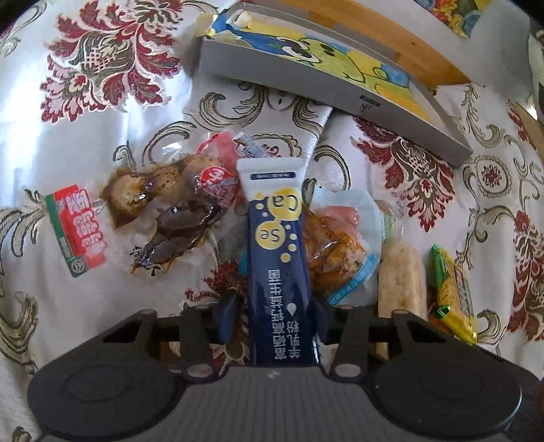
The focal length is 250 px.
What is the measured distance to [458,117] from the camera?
0.982 ft

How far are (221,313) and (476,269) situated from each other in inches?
11.60

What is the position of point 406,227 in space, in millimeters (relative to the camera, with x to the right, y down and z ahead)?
(127, -8, 221)

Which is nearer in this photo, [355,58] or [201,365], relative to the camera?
[201,365]

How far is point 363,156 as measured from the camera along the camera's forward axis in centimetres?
21.8

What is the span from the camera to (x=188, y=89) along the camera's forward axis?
0.663ft

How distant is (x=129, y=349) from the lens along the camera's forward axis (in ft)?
0.205

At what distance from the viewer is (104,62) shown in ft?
0.464

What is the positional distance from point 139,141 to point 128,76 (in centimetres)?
6.5

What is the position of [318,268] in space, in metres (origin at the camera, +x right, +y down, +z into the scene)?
(0.028, 0.022, 0.160)

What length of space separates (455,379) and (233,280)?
133 mm

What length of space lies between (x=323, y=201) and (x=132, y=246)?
132 mm

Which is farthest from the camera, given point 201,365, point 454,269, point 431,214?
point 431,214

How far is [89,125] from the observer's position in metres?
0.138

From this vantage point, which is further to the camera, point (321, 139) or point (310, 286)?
point (321, 139)

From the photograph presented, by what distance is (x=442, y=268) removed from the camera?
0.634 ft

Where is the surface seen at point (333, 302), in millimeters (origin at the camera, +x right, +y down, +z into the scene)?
(42, 47, 170)

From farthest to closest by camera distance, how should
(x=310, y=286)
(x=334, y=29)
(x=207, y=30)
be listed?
(x=334, y=29), (x=207, y=30), (x=310, y=286)

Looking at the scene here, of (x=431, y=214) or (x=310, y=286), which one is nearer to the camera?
(x=310, y=286)

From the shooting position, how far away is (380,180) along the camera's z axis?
0.729ft

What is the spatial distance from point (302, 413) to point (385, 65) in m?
0.526

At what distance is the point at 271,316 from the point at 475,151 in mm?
398

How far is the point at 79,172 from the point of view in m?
0.131
